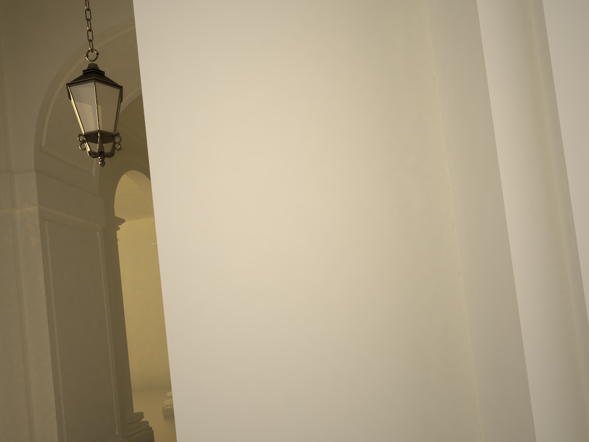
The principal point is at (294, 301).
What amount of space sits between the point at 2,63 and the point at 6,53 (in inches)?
5.6

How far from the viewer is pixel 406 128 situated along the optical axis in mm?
891

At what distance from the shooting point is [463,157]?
27.9 inches

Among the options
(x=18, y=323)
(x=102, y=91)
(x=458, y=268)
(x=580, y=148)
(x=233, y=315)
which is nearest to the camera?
(x=580, y=148)

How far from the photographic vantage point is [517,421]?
1.88ft

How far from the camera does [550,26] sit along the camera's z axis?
477mm

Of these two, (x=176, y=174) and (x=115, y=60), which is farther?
(x=115, y=60)

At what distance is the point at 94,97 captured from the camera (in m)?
4.11

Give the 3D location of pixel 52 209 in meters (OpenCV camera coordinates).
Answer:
(-3.05, -1.15, 6.34)

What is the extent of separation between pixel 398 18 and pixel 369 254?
0.43 metres

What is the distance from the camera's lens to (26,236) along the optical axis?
6.15 metres

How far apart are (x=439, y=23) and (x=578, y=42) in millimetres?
355

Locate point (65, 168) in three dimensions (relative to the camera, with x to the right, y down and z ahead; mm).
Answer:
(-3073, -1780, 6770)

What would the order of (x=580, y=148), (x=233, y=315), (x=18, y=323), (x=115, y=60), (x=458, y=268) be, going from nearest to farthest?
(x=580, y=148) → (x=458, y=268) → (x=233, y=315) → (x=18, y=323) → (x=115, y=60)

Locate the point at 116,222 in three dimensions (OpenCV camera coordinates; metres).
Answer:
(-3.42, -1.52, 9.68)

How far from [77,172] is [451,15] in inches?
286

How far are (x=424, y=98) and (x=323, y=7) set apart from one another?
26 cm

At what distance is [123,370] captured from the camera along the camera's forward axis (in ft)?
29.7

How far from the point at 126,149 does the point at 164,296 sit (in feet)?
36.1

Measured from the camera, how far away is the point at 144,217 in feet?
65.0

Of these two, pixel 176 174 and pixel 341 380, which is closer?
pixel 341 380

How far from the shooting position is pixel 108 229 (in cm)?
912

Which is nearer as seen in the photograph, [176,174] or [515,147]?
[515,147]
